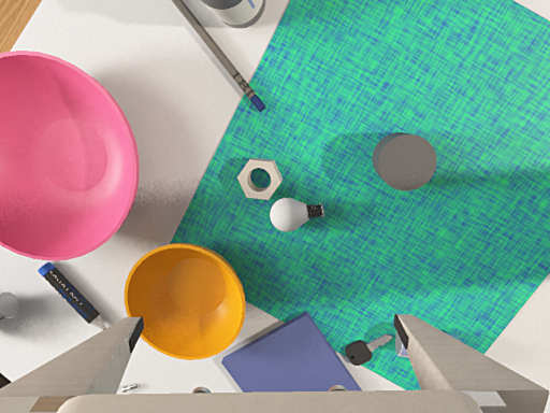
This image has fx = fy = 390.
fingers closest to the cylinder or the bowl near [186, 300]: cylinder
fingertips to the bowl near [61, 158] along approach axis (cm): 23.0
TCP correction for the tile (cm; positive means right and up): (+1.9, -17.1)
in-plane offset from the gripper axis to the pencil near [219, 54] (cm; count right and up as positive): (-3.9, +10.0)
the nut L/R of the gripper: left
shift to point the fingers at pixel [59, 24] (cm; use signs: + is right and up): (-17.8, +12.5)
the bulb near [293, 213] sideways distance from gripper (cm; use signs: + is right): +2.0
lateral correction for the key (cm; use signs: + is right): +8.9
